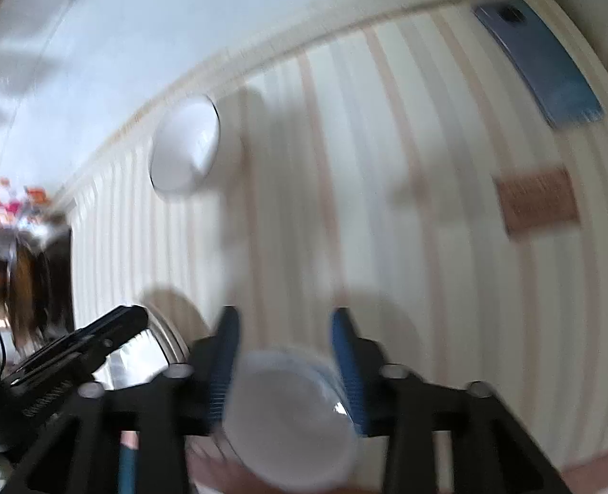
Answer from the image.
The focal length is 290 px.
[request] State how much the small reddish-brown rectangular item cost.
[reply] I can't tell from the photo how much the reddish-brown rectangular item cost.
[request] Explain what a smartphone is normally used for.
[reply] A smartphone is normally used for making calls, sending messages and running apps.
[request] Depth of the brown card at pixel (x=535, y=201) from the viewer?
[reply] 17.5 centimeters
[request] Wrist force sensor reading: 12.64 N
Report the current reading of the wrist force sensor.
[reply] The wrist force sensor reads 12.64 N.
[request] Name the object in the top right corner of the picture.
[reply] It is a smartphone lying with its camera side up.
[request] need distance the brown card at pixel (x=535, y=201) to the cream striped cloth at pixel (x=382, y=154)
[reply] 13.6 centimeters
